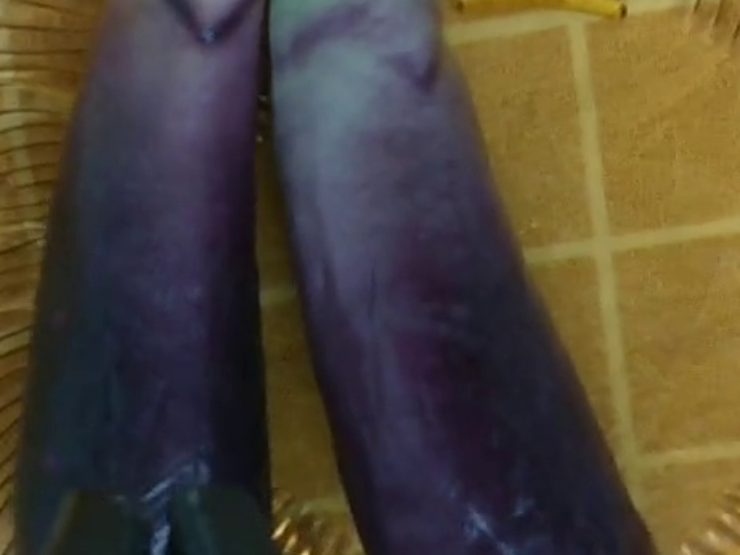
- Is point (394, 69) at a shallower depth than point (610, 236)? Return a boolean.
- True
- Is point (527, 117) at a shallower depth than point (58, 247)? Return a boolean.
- False
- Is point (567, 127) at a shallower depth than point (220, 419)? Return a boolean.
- False
